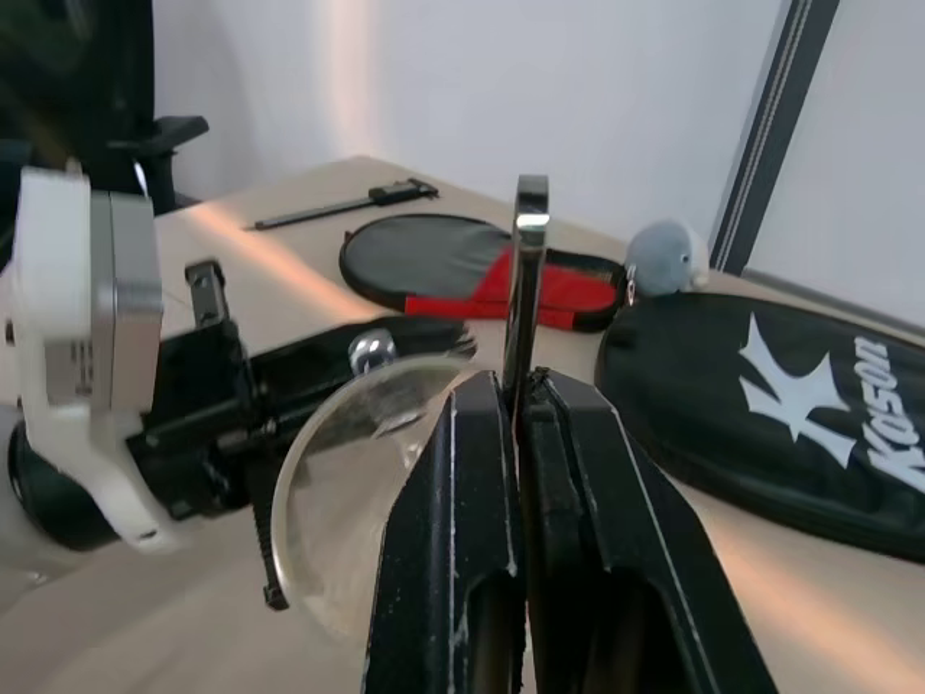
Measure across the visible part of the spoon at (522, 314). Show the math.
True size ≈ 3.3 cm
Edge pixels: (515, 411), (534, 175)
Size in pixels = √((534 − 515)² + (411 − 175)²) = 237 px
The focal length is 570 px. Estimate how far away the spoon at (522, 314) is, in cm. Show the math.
Depth = focal length × true size ÷ size in pixels = 570 × 3.3 ÷ 237 = 7.9 cm
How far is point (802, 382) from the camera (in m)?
0.396
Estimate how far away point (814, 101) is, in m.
0.637
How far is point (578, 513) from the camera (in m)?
0.062
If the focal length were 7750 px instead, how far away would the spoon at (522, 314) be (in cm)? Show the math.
Depth = focal length × true size ÷ size in pixels = 7750 × 3.3 ÷ 237 = 107.9 cm
